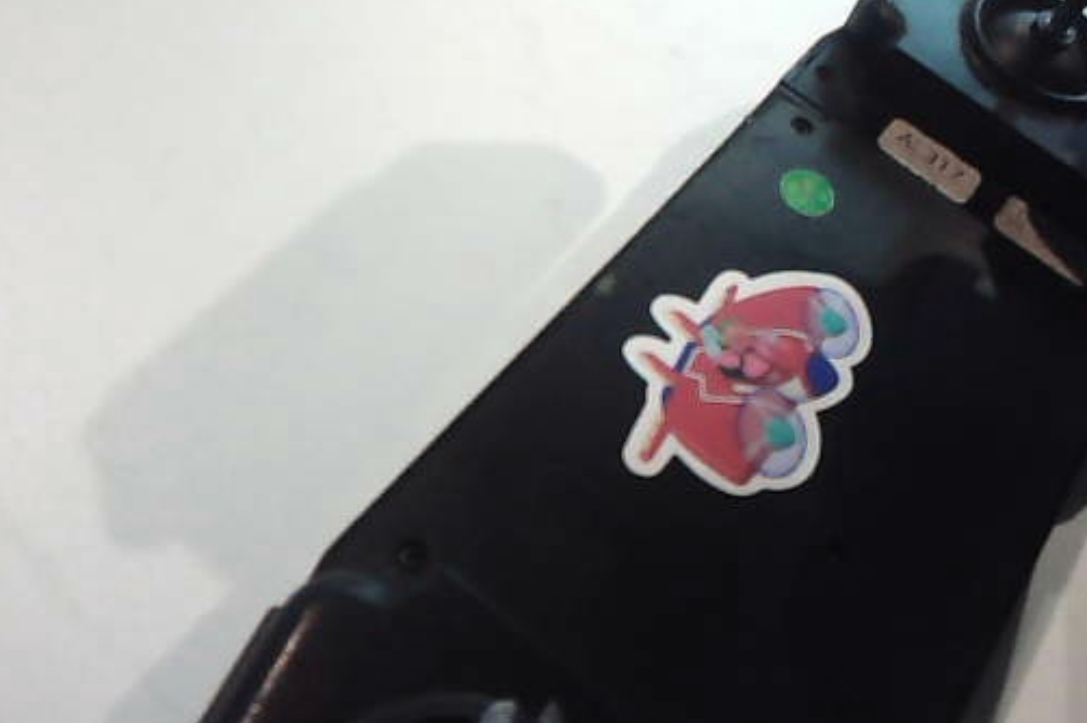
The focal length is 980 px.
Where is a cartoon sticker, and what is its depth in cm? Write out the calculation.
Position in the image: (756, 356)
Edge pixels: (646, 383), (852, 383)
Span in the image = 852 - 646 = 206 px
Real span: about 3.3 cm
Distance = focal length * real span / span in the image = 980 * 3.3 / 206 = 15.7 cm
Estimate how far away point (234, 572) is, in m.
0.15
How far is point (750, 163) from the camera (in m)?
0.17
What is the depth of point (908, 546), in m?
0.14
